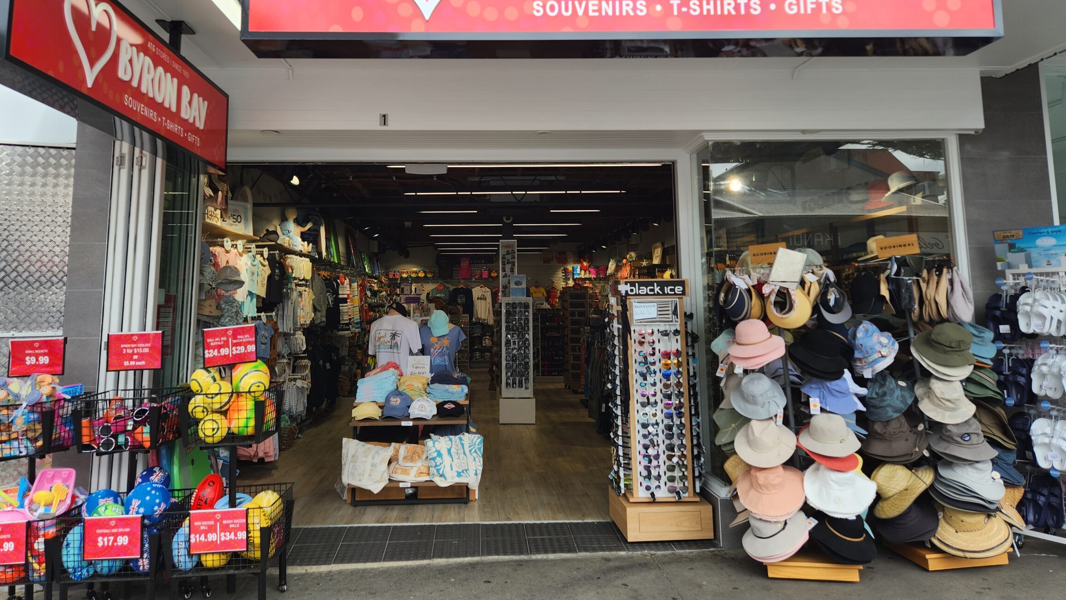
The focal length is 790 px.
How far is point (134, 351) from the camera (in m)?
4.565
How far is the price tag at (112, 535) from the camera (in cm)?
419.0
